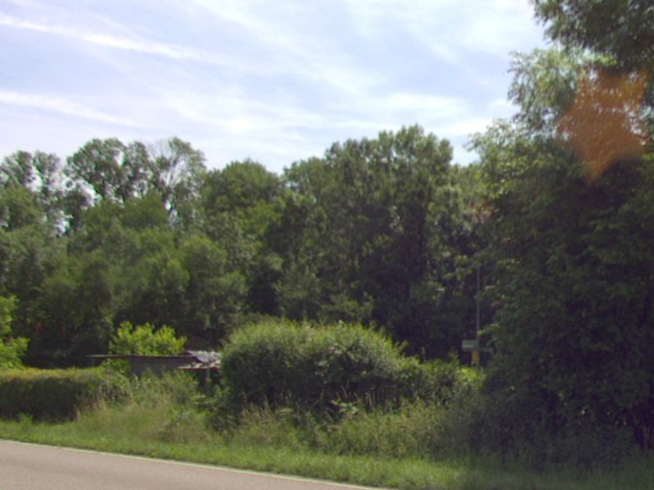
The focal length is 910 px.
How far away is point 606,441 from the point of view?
12.2m

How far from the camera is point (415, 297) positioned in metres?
60.7

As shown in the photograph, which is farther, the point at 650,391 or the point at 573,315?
the point at 573,315

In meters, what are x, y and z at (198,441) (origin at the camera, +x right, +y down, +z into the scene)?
(-2.47, 3.74, 17.97)

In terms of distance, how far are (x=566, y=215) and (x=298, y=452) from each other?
5290 millimetres

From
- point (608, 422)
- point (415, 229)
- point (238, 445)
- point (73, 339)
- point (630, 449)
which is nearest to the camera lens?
point (630, 449)

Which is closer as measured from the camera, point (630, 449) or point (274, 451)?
point (630, 449)

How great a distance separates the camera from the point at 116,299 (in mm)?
74073

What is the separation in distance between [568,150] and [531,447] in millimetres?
4042

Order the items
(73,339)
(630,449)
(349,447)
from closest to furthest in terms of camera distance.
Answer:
1. (630,449)
2. (349,447)
3. (73,339)

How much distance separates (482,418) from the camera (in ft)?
44.2

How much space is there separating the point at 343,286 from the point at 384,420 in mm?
51908

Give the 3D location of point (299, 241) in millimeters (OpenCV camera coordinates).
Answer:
(-2049, -259, 79079)

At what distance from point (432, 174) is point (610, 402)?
193 feet

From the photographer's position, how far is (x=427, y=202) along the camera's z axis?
64.6 m

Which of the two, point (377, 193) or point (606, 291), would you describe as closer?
point (606, 291)

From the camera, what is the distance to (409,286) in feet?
204

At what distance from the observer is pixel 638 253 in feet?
37.5

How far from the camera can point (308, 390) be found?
57.5 ft

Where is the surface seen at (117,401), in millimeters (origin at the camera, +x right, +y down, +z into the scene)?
(-5200, 3879, 23611)

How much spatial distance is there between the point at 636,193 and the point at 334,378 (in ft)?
21.4

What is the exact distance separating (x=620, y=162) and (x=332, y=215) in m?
63.6

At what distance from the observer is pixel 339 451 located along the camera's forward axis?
48.4ft
